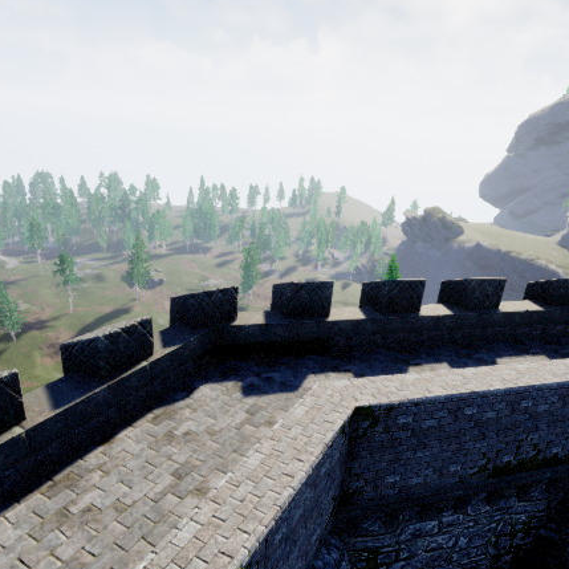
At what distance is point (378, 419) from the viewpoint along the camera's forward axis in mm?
8100

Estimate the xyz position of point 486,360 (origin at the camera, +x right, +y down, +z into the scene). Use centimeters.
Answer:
(601, 233, 1255)

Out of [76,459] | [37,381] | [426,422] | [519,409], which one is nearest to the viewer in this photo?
[76,459]

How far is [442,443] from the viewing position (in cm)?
884

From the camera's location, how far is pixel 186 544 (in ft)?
15.7

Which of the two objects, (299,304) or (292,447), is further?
(299,304)

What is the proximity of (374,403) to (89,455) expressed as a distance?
17.5ft

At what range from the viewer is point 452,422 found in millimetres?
8731

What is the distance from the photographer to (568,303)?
14.7 meters

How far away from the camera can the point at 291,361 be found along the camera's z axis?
11.5 m

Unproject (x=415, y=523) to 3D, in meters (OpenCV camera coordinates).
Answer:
(3.28, 6.02, 10.21)

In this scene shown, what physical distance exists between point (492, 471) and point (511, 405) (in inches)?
72.2

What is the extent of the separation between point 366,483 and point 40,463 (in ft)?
20.1

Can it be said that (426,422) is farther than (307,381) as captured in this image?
No

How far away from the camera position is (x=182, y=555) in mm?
4639

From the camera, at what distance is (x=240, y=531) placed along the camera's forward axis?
16.4 feet

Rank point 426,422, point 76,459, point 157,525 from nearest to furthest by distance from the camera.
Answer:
point 157,525 → point 76,459 → point 426,422

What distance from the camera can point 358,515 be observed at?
8911 mm

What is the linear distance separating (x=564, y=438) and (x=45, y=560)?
36.0 ft

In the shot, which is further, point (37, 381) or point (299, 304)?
point (37, 381)

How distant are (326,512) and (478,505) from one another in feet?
18.1

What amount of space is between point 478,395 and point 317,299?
4.79 metres

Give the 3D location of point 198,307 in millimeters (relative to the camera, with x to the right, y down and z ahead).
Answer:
(-2124, 617, 10434)
